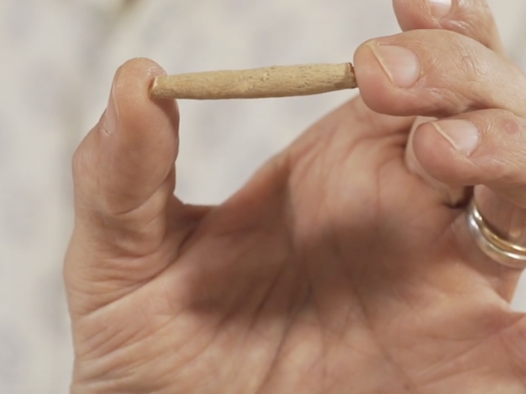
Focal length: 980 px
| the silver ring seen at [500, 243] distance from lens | 24.5 cm |
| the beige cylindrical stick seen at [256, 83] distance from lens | 22.7 cm |
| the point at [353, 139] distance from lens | 27.1 cm |
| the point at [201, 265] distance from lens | 25.8 cm |
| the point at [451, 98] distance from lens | 22.8 cm |
